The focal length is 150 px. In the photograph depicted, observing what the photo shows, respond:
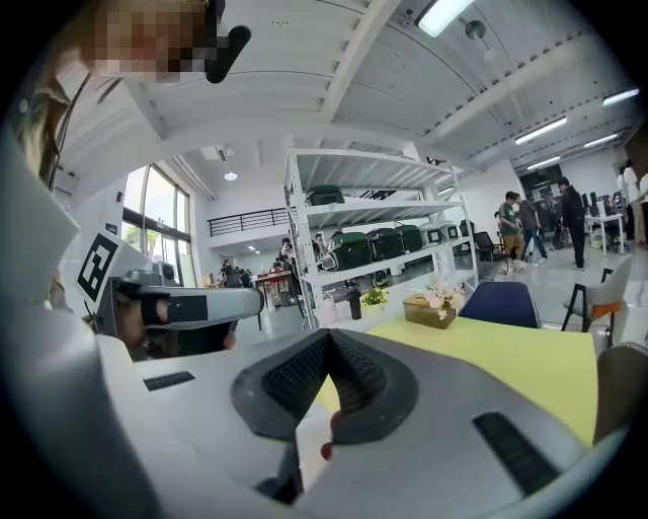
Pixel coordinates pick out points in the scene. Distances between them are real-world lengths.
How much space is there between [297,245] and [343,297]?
1.941m

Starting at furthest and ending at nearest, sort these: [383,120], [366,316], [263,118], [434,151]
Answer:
[434,151] > [383,120] > [263,118] > [366,316]

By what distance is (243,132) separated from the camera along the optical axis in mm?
1263

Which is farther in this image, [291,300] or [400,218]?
[291,300]

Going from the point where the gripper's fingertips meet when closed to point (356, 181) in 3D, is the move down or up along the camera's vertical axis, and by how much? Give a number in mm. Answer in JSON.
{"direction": "up", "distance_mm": 832}

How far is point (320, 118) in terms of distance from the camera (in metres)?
1.485

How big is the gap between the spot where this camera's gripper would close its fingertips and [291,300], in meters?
3.462

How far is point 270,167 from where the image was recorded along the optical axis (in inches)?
219.66

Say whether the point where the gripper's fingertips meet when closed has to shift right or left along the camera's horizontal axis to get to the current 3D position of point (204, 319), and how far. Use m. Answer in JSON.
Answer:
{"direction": "left", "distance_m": 0.089}

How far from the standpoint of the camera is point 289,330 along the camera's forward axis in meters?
1.945

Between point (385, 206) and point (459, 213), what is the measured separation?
16.684 ft

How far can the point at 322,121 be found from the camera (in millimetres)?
1487

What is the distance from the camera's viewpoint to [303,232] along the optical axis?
86.1 cm

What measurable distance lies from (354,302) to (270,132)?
1922 millimetres

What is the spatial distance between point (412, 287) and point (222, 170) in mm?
7395

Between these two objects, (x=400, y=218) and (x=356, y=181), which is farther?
(x=400, y=218)

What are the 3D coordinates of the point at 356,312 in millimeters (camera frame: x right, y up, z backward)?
(193, -411, -1024)

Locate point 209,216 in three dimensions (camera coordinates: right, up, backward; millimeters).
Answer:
(-5509, 1729, -5845)

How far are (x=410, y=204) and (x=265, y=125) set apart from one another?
1680 mm

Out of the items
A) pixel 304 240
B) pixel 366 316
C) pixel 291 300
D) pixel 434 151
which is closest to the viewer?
pixel 304 240

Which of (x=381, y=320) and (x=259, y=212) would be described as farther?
(x=259, y=212)

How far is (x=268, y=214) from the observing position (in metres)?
6.553

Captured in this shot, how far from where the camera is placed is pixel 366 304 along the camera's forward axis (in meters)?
1.044

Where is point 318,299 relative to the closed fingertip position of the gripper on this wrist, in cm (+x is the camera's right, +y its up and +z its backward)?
(-5.6, -20.6, -74.5)

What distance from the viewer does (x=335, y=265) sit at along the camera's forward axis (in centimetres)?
101.1

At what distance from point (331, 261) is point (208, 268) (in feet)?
21.833

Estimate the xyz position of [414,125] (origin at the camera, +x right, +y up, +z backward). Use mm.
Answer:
(1368, 2072, -1828)
